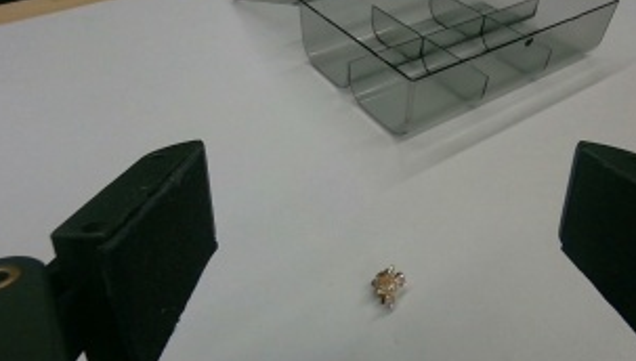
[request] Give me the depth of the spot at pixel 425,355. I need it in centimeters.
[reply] 17.8 centimeters
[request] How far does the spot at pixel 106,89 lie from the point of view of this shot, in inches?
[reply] 13.1 inches
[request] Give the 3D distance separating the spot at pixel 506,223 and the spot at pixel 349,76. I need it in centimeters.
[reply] 13.6 centimeters
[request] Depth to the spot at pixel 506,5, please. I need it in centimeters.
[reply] 37.6 centimeters
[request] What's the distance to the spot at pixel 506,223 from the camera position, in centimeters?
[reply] 22.3 centimeters
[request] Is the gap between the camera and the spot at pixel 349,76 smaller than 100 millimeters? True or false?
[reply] false
